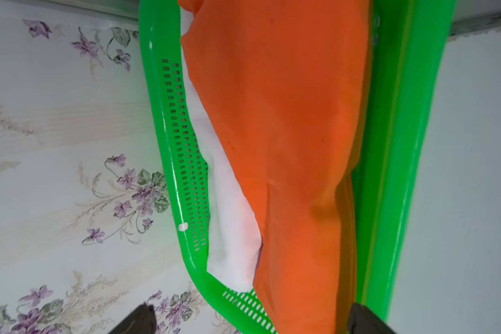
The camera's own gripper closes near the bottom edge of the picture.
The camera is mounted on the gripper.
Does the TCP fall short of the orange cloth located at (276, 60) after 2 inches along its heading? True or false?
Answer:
true
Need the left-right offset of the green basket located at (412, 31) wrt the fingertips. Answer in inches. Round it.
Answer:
right: 3 inches
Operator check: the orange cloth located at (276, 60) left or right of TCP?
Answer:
right
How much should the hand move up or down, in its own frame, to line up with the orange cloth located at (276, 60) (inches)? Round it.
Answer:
up: 4 inches
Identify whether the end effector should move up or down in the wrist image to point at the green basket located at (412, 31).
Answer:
up
